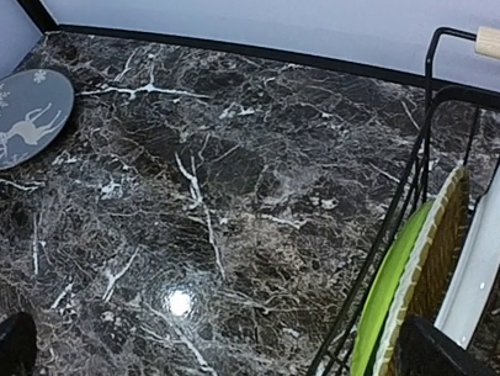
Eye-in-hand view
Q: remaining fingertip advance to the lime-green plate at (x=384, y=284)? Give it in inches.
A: 3.5
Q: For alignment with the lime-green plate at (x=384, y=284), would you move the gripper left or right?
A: right
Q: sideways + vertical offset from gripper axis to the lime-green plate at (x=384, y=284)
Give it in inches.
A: right: 3.6 and down: 3.0
